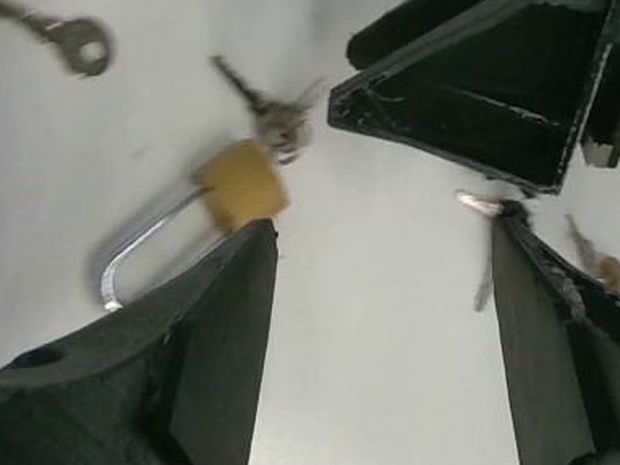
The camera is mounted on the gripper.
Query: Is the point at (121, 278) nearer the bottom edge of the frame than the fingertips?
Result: Yes.
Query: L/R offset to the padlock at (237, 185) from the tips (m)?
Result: 0.051 metres left.
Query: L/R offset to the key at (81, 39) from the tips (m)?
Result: 0.094 metres left.
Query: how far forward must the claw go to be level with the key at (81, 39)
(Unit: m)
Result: 0.072 metres.
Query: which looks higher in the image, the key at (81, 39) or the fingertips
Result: The key at (81, 39).
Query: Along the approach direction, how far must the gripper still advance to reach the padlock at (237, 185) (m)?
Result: 0.050 metres.
